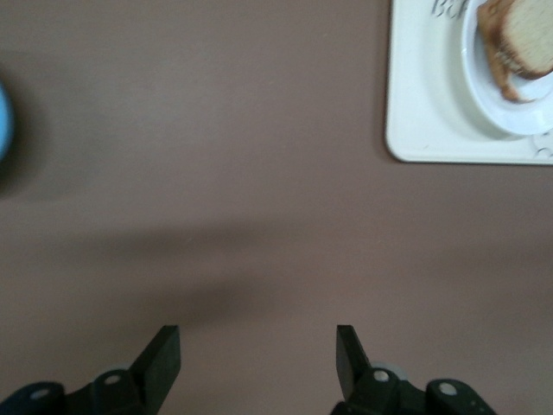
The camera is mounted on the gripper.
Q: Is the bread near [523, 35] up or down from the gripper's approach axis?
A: up
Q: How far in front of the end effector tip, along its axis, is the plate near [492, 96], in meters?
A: 0.265 meters
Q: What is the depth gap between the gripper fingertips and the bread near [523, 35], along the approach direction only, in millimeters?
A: 238 millimeters
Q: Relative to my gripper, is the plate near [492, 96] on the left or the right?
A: right
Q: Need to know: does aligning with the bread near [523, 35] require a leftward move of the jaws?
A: no
